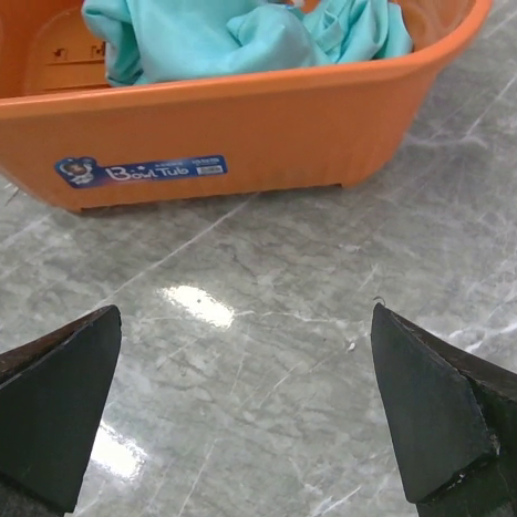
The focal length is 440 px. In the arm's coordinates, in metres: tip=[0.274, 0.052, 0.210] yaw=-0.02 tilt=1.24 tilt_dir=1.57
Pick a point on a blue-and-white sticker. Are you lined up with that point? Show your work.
Blue-and-white sticker: at (81, 172)
Where the gripper would land if it went straight down: (270, 381)
Error right in the picture ≈ -0.131 m
Error up in the picture ≈ 0.135 m
Picture right, in the arm's axes = (cos(yaw), sin(yaw)) = (cos(-0.02), sin(-0.02)) = (1.000, -0.020)
Picture up, in the arm's axes = (-sin(yaw), cos(yaw)) = (0.020, 1.000)
Move = error right × picture right + error up × picture up = -0.131 × (1.000, -0.020) + 0.135 × (0.020, 1.000) = (-0.128, 0.138) m
New position = tip + move = (0.274, 0.052) + (-0.128, 0.138) = (0.146, 0.190) m
Length of the move = √((-0.128)² + 0.138²) = 0.188 m
Lined up (within 0.02 m)? 0.188 ≥ 0.02, so no
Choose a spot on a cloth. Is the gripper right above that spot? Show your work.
Cloth: at (159, 41)
Where the gripper would land if it went straight down: (270, 381)
Error right in the picture ≈ -0.084 m
Error up in the picture ≈ 0.255 m
Picture right, in the arm's axes = (cos(yaw), sin(yaw)) = (cos(-0.02), sin(-0.02)) = (1.000, -0.020)
Picture up, in the arm's axes = (-sin(yaw), cos(yaw)) = (0.020, 1.000)
Move = error right × picture right + error up × picture up = -0.084 × (1.000, -0.020) + 0.255 × (0.020, 1.000) = (-0.079, 0.257) m
New position = tip + move = (0.274, 0.052) + (-0.079, 0.257) = (0.195, 0.309) m
Length of the move = √((-0.079)² + 0.257²) = 0.269 m
Lined up (within 0.02 m)? 0.269 ≥ 0.02, so no
